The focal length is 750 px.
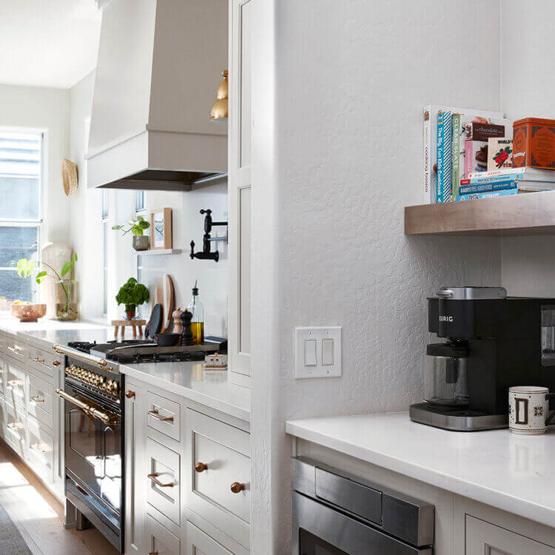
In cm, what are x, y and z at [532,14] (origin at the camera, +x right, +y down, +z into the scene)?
(64, -66, 186)

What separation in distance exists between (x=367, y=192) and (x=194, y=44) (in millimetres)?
2049

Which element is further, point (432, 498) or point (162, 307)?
point (162, 307)

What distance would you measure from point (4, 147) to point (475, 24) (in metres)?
5.63

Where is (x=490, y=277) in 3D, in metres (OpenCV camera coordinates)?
(0.56, 0.00, 1.96)

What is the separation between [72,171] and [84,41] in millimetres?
1492

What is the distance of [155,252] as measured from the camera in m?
4.70

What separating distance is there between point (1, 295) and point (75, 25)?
8.84 ft

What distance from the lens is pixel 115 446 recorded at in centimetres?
308

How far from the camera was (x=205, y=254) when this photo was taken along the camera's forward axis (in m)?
3.85

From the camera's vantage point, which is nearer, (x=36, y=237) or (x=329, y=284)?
(x=329, y=284)

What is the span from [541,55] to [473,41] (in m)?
0.17

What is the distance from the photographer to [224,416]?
2129 millimetres

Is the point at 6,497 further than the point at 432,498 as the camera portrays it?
Yes

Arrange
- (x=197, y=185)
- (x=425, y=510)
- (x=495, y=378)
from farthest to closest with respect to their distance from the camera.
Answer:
(x=197, y=185) > (x=495, y=378) > (x=425, y=510)

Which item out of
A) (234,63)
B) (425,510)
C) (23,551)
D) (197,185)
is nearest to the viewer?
(425,510)

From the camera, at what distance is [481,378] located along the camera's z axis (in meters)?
1.62

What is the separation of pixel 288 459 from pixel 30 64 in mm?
5045

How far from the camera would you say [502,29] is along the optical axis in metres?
1.94

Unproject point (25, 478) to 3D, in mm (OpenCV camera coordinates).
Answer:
(-1604, 1279, 4746)

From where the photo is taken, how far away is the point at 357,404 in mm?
1789

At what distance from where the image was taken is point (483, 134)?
5.91 feet

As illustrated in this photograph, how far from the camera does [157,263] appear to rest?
4965 millimetres
